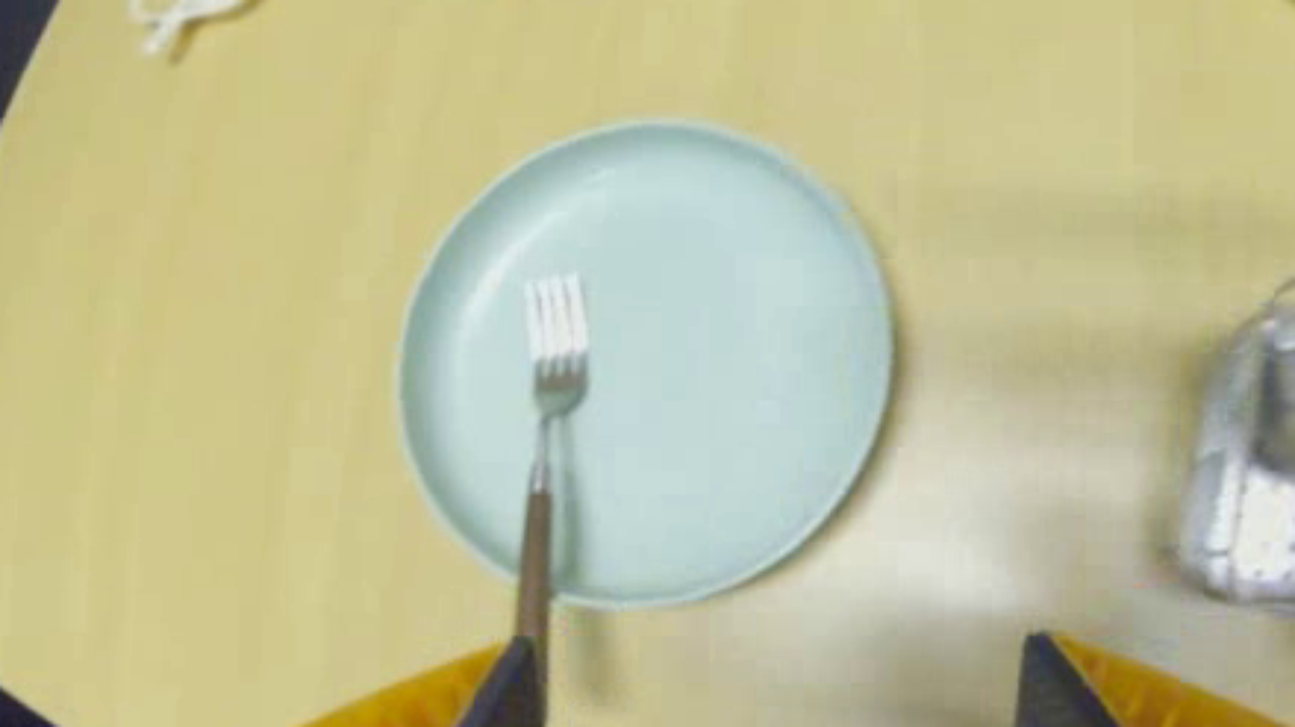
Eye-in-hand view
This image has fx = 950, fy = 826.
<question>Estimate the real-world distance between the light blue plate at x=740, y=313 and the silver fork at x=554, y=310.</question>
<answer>7.7cm or so.</answer>
